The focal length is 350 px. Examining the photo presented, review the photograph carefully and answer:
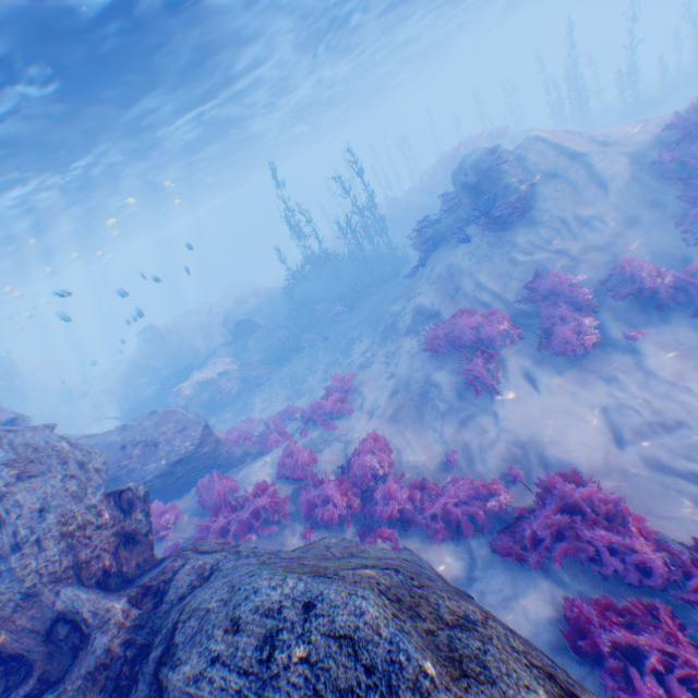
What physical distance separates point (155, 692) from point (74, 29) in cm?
1463

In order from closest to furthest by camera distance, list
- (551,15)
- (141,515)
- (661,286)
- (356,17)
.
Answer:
(141,515)
(661,286)
(356,17)
(551,15)

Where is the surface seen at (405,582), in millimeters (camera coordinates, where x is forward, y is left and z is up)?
(3287, -529, -2203)

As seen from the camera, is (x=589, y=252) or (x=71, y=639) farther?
(x=589, y=252)

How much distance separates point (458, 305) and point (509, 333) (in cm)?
234

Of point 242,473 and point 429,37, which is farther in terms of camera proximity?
point 429,37

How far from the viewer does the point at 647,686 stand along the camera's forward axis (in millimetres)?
3488

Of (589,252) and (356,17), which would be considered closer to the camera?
(589,252)

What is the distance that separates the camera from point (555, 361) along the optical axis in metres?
8.77

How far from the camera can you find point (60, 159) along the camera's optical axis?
16.0 m

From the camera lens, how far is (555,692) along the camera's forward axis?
2488 millimetres

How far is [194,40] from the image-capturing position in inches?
506

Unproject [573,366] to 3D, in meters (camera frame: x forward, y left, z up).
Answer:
(8.53, -5.48, -0.44)

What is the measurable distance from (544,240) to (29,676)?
551 inches

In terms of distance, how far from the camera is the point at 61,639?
4230mm

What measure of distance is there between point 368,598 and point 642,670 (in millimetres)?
3723

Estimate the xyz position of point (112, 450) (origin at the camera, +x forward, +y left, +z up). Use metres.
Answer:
(10.34, 7.00, -3.02)

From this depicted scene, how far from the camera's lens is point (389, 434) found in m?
9.88

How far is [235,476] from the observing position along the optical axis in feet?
34.7

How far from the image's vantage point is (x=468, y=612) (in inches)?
118

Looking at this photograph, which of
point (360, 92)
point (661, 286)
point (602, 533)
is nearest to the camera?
point (602, 533)

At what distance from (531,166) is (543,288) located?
207 inches

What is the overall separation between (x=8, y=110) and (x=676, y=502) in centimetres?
1991
